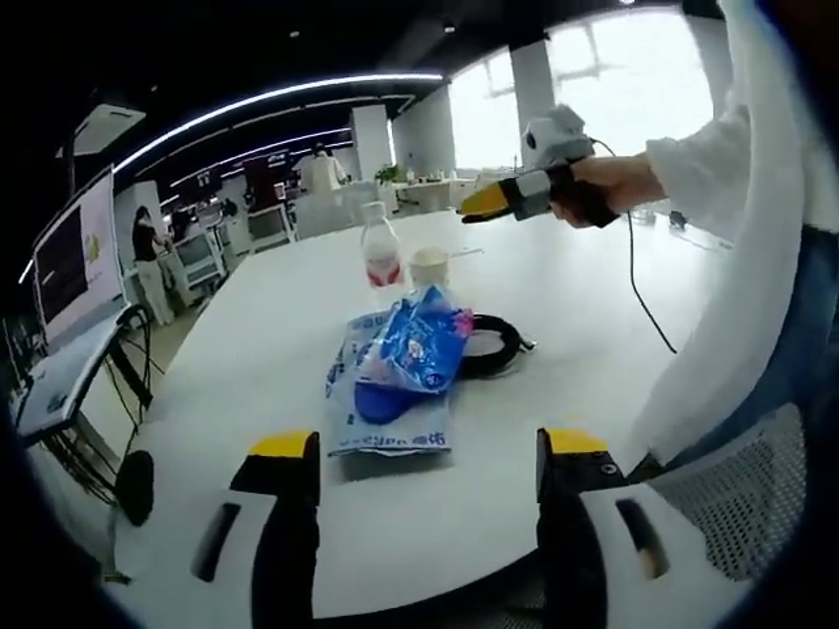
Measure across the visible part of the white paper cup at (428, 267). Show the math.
Real size: about 5.5 cm
Endpoints: (409, 267), (447, 267)
Size in the image = 447 - 409 = 38 px
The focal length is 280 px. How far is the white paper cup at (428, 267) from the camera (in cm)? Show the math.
Distance = focal length * real size / size in the image = 280 * 5.5 / 38 = 40.5 cm
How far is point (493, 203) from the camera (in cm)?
26.9
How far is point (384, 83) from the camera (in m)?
3.722
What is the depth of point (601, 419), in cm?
22.0
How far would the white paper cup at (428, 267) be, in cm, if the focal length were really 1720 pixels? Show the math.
Distance = focal length * real size / size in the image = 1720 * 5.5 / 38 = 248.9 cm
